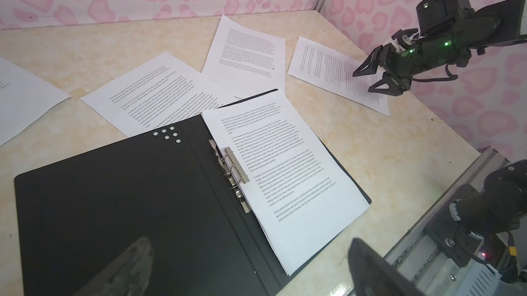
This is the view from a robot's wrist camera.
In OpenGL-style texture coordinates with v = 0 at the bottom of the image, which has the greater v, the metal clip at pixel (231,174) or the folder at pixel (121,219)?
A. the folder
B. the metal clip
B.
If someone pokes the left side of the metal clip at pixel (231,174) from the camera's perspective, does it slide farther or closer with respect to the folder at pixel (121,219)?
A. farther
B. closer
A.
